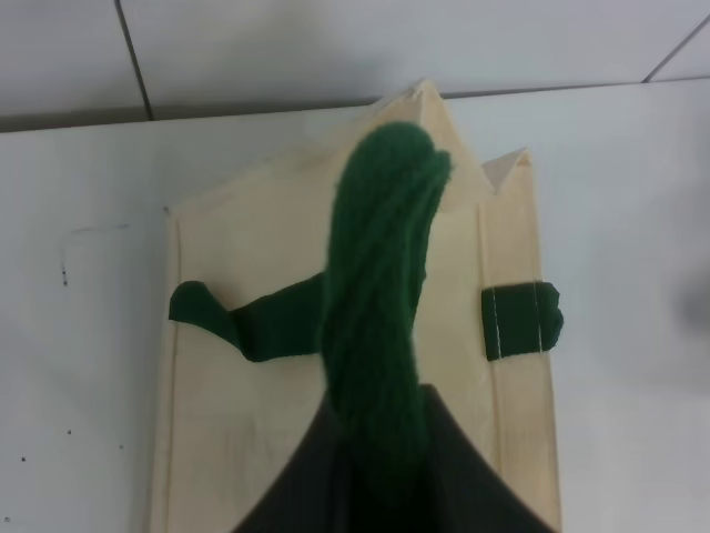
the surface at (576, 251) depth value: 52.8 cm.
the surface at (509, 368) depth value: 48.4 cm.
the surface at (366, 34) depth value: 46.5 cm.
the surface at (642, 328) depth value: 51.8 cm.
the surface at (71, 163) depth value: 49.6 cm.
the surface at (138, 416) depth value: 45.7 cm.
